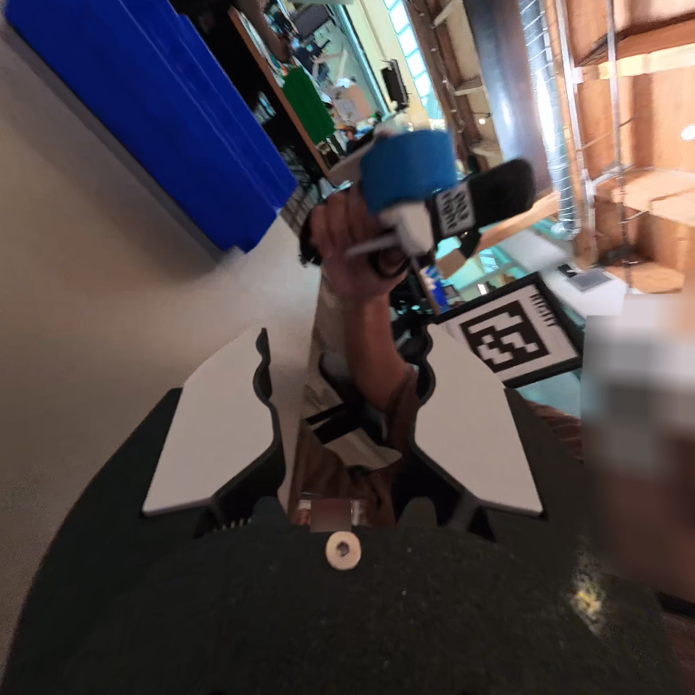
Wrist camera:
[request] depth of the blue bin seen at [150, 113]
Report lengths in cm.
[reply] 30.6
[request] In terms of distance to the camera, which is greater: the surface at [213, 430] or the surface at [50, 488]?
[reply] surface at [50, 488]
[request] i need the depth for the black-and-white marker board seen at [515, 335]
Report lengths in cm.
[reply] 70.1
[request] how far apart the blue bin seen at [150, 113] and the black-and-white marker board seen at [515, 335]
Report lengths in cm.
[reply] 75.8
